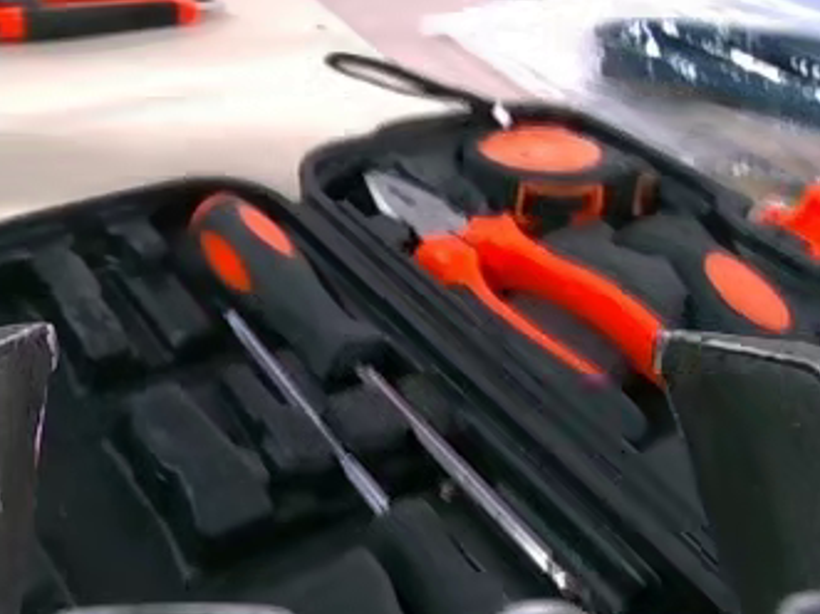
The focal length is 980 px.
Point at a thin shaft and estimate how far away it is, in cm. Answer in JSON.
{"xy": [457, 469], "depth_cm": 25.0}
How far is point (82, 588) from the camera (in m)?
0.222
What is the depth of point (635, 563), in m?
0.223
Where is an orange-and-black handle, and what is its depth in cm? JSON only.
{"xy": [263, 271], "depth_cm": 30.1}
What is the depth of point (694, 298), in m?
0.302
